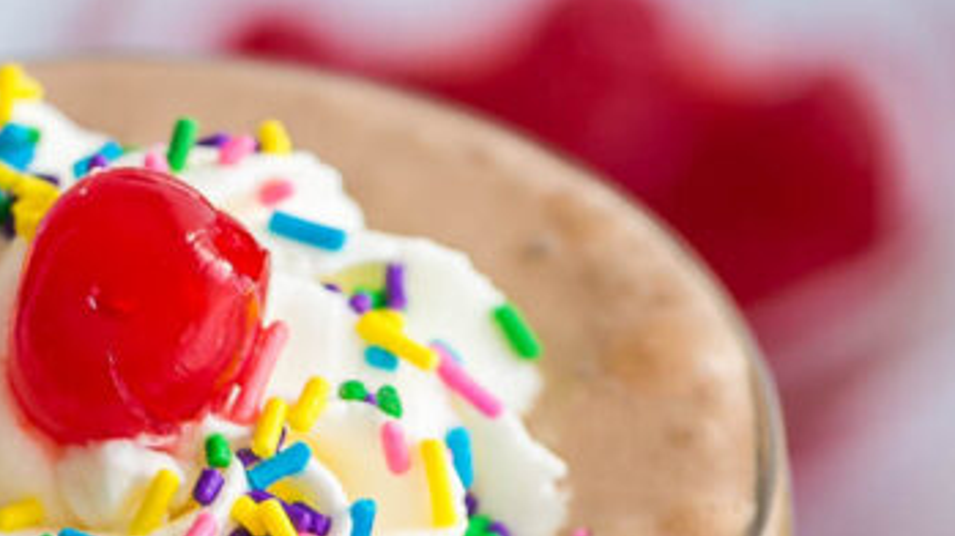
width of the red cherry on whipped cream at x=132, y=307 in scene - 1.8 centimeters.
